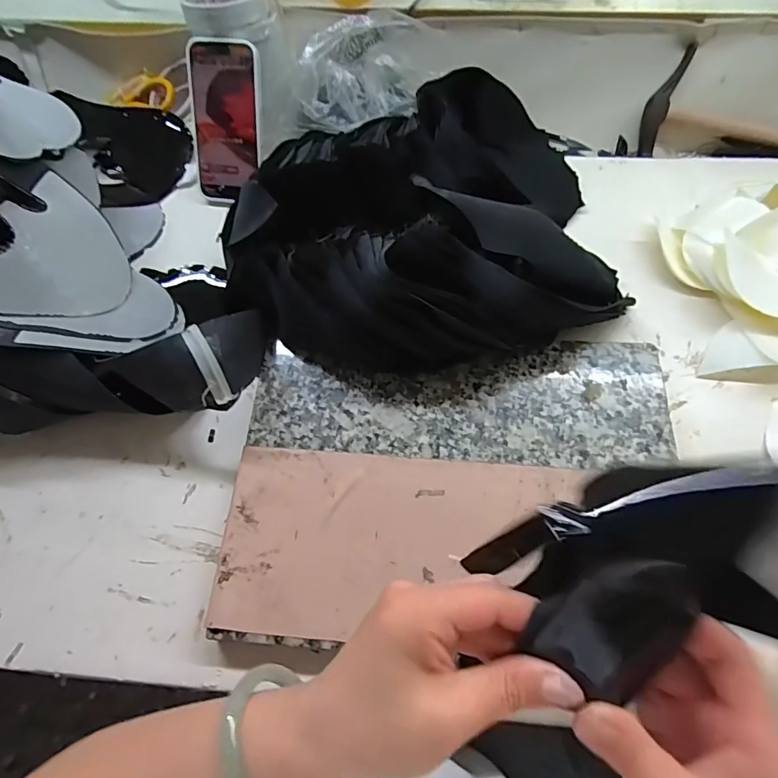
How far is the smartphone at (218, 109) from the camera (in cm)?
55.9
